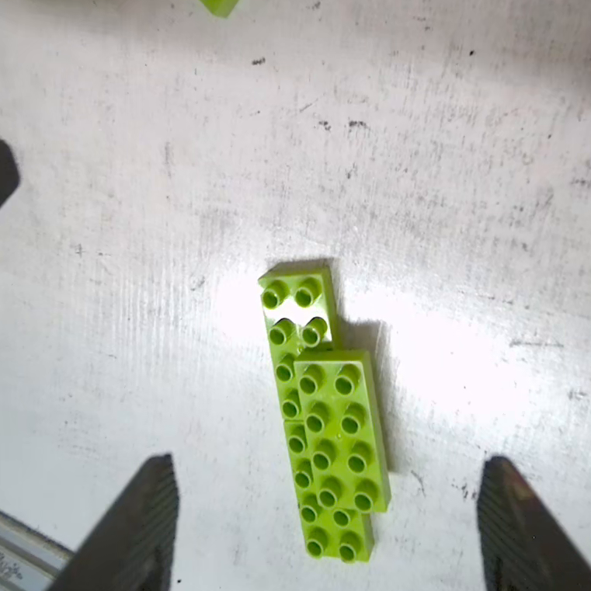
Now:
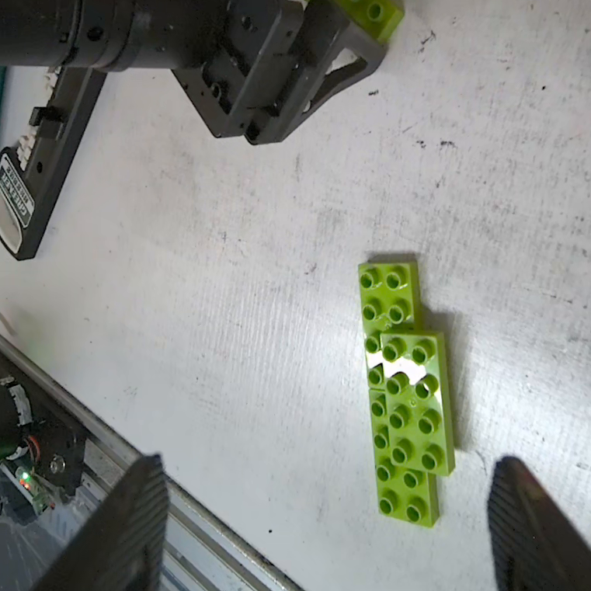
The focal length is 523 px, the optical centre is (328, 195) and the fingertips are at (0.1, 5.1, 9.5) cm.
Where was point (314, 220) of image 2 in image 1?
[196, 224]
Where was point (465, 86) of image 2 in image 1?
[375, 51]
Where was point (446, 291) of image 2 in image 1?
[368, 299]
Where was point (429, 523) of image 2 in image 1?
[364, 557]
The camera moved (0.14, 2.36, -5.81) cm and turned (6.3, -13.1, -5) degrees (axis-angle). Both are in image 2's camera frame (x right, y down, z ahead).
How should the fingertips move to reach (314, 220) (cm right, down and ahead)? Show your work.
Same point in image 1: (196, 224)
Lens distortion: small
With the camera's turn undone = (196, 224) rotated by (-6.3, 13.1, 5) degrees = (313, 274)
Disparity in y = 274 - 220 = 54 px
Pixels from centre = 274 - 195 = 79 px
Depth = (focal length · move down - pixels from centre · move ahead) / disparity = (523 · 2.36 - 79 · (-5.81)) / 54 = (1234.28 - (-458.99)) / 54 = 1693.27 / 54 = 31.4 cm
Right of the camera = (x - centre x) · depth / focal length = (314 - 328) · 31.4 / 523 = -0.8 cm
Down from the camera = (y - centre y) · depth / focal length = (220 - 195) · 31.4 / 523 = 1.5 cm
From the fingertips = (right, down, depth) - fingertips = (-0.8, 1.5, 31.4) - (0.1, 5.1, 9.5) = (-0.9, -3.6, 21.9) cm
If I closed now, would that point be between the fingertips? no
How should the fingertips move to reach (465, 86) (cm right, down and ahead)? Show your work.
Same point in image 1: (375, 51)
Lens distortion: small
With the camera's turn undone = (375, 51) rotated by (-6.3, 13.1, 5) degrees = (508, 116)
Disparity in x = 508 - 465 = 43 px
Pixels from centre = 508 - 328 = 180 px
Depth = (focal length · move right - pixels from centre · move ahead) / disparity = (523 · 0.14 - 180 · (-5.81)) / 43 = (73.22 - (-1045.8)) / 43 = 1119.02 / 43 = 26.0 cm
Right of the camera ≈ 6.8 cm
Down from the camera ≈ -5.1 cm
From the fingertips = (right, down, depth) - fingertips = (6.8, -5.1, 26.0) - (0.1, 5.1, 9.5) = (6.7, -10.2, 16.5) cm
If I closed now, would that point be between the fingertips? no
